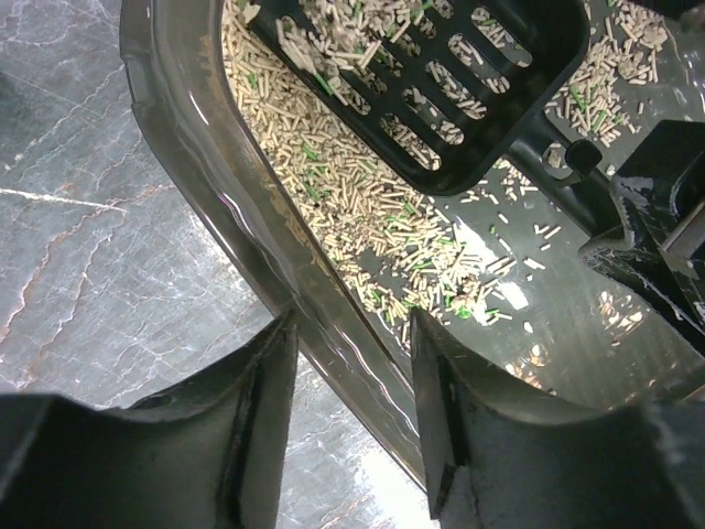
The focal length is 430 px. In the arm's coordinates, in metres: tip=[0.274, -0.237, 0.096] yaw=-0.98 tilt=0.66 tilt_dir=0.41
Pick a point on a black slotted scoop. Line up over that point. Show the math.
Black slotted scoop: at (549, 30)
Going straight down, the gripper lands at: (348, 310)
Error right in the image ≈ 0.096 m
Error up in the image ≈ 0.110 m
Image right, in the arm's axes = (cos(yaw), sin(yaw)) = (cos(-0.98), sin(-0.98)) = (0.557, -0.830)
Image up, in the arm's axes = (-sin(yaw), cos(yaw)) = (0.830, 0.557)
Move = error right × image right + error up × image up = 0.096 × (0.557, -0.830) + 0.110 × (0.830, 0.557) = (0.145, -0.018) m
Target = tip + move = (0.274, -0.237) + (0.145, -0.018) = (0.419, -0.255) m
Length of the move = √(0.145² + (-0.018)²) = 0.146 m
Lined up already (within 0.02 m)? 0.146 ≥ 0.02, so no
